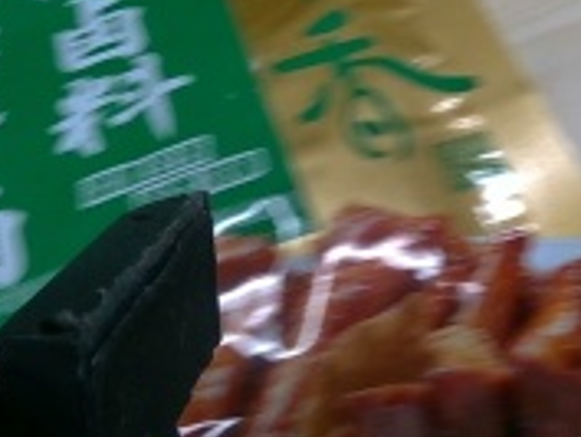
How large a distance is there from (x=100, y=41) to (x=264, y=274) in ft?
0.244

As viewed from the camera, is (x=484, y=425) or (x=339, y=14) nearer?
(x=484, y=425)

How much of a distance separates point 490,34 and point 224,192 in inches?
3.01

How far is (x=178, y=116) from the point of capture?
0.162 m

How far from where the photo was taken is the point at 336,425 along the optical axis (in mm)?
128

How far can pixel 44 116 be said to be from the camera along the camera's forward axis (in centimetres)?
16.7

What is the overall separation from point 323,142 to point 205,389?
2.19 inches

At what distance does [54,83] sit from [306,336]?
0.085 meters

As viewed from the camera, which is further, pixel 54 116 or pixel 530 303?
pixel 54 116

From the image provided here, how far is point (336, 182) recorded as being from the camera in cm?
15.0

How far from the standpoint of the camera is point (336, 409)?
0.129 m

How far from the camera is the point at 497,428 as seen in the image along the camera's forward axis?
4.92 inches

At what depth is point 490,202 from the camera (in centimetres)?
14.7

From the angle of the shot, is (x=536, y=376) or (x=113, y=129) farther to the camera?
(x=113, y=129)

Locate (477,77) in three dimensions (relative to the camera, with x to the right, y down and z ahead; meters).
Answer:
(0.044, -0.033, 0.163)

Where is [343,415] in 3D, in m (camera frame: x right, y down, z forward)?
(0.010, 0.035, 0.129)

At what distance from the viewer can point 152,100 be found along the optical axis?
0.541ft

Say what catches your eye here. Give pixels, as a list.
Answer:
- flat glossy pouch (215, 225)
